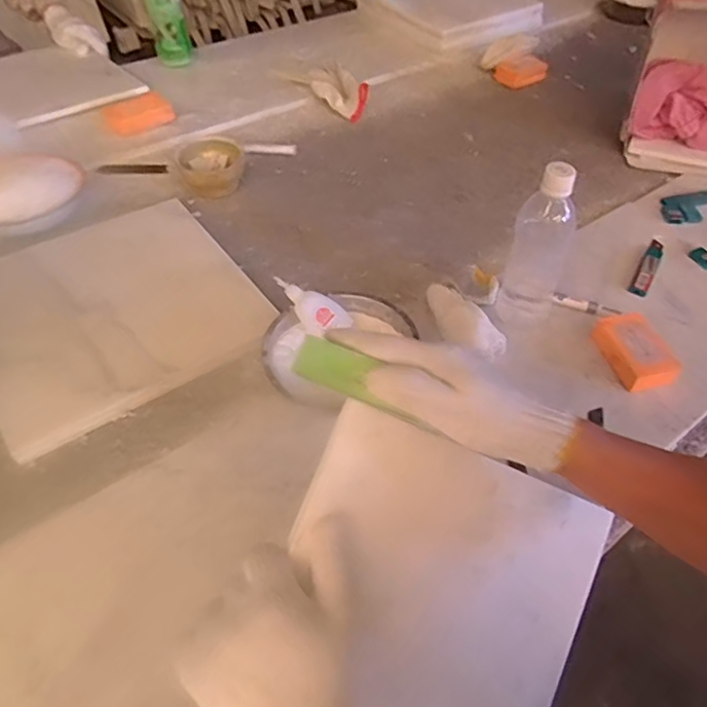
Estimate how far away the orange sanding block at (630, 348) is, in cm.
69.4
